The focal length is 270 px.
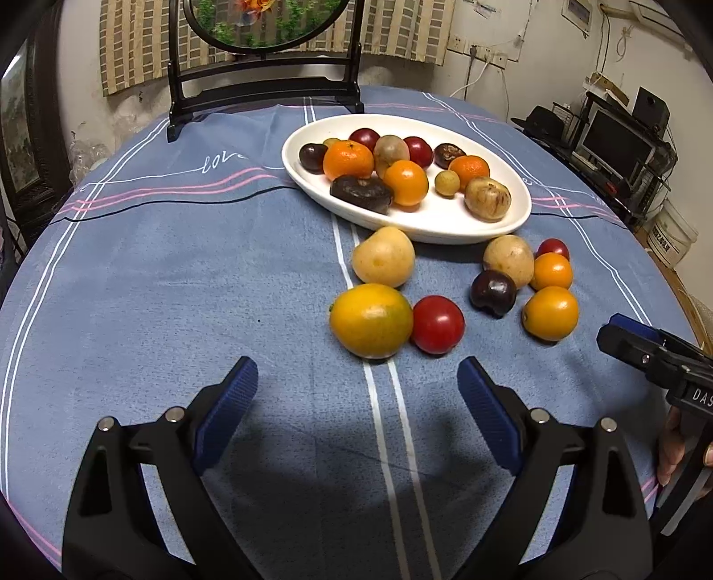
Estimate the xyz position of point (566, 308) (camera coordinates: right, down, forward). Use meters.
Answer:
(0.137, 0.016, 0.140)

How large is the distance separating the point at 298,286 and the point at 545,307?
161 millimetres

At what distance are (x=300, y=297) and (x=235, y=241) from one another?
0.241ft

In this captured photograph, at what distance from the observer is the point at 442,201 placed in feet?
0.81

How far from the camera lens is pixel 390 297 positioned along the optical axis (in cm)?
13.1

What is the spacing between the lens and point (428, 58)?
778 millimetres

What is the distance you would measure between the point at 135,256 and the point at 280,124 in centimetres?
29.9

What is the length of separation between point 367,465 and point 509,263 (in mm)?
155

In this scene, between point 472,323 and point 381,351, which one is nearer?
point 381,351

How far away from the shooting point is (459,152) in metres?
0.28

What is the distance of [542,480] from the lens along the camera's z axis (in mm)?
41

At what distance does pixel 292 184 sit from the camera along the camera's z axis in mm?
227

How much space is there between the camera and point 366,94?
1.701ft

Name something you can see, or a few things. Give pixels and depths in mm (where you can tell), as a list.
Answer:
- yellow-orange fruit (370, 321): 125 mm
- pale round fruit (384, 256): 154 mm
- white oval plate (450, 222)
- black-framed round fish screen (266, 26)

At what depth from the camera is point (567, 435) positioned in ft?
0.17

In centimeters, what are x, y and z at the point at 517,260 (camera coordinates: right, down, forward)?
(11.3, -1.6, 16.8)

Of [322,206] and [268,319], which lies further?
[322,206]

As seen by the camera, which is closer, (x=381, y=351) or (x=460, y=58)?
(x=381, y=351)
